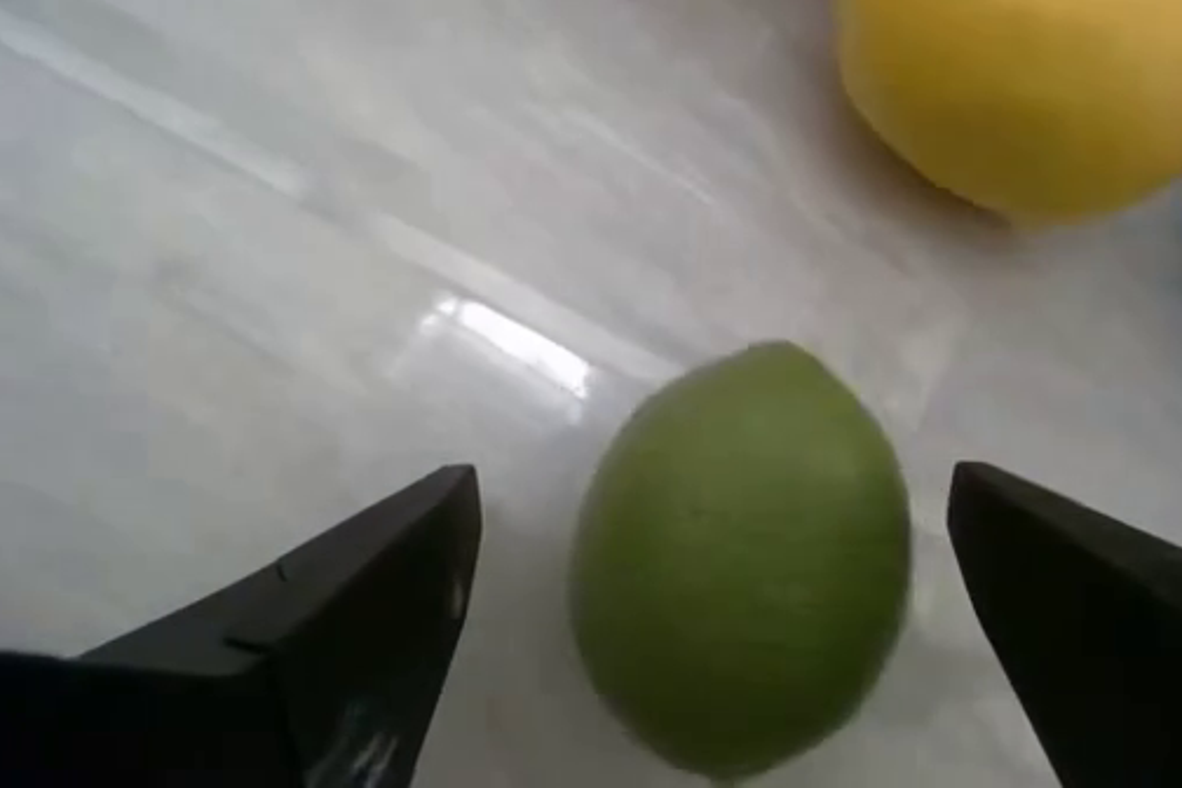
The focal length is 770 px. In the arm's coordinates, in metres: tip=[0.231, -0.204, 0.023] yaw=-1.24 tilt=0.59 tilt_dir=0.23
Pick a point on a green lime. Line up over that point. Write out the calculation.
Green lime: pixel (742, 556)
Where the gripper would land: (713, 500)
Gap right in the image ≈ 0.003 m
Gap up in the image ≈ -0.007 m
Image right, in the arm's axes = (cos(yaw), sin(yaw)) = (cos(-1.24), sin(-1.24)) = (0.325, -0.946)
Image up, in the arm's axes = (-sin(yaw), cos(yaw)) = (0.946, 0.325)
Move = gap right * image right + gap up * image up = 0.003 * (0.325, -0.946) + (-0.007) * (0.946, 0.325) = (-0.006, -0.005) m
Target = tip + move = (0.231, -0.204) + (-0.006, -0.005) = (0.225, -0.209) m
Length of the move = sqrt((-0.006)^2 + (-0.005)^2) = 0.008 m
Lined up before the move (within 0.02 m)? 0.008 < 0.02, so yes
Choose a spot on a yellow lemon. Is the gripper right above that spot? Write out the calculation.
Yellow lemon: pixel (1049, 62)
Where the gripper would land: (713, 500)
Gap right in the image ≈ 0.053 m
Gap up in the image ≈ 0.068 m
Image right, in the arm's axes = (cos(yaw), sin(yaw)) = (cos(-1.24), sin(-1.24)) = (0.325, -0.946)
Image up, in the arm's axes = (-sin(yaw), cos(yaw)) = (0.946, 0.325)
Move = gap right * image right + gap up * image up = 0.053 * (0.325, -0.946) + 0.068 * (0.946, 0.325) = (0.082, -0.028) m
Target = tip + move = (0.231, -0.204) + (0.082, -0.028) = (0.313, -0.232) m
Length of the move = sqrt(0.082^2 + (-0.028)^2) = 0.087 m
Lined up (within 0.02 m)? 0.087 >= 0.02, so no
